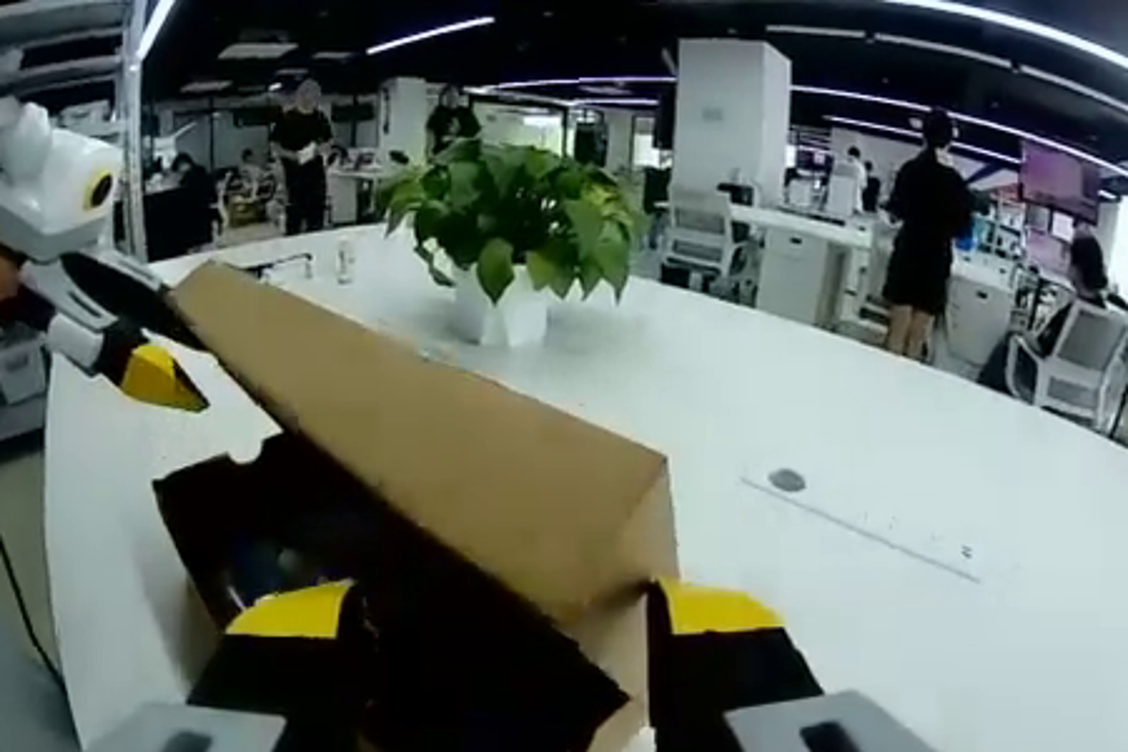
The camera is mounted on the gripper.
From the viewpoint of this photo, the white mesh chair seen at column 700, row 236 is three hundred eighteen centimetres away.
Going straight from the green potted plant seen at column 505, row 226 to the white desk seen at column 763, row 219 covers two hundred eighty-six centimetres.
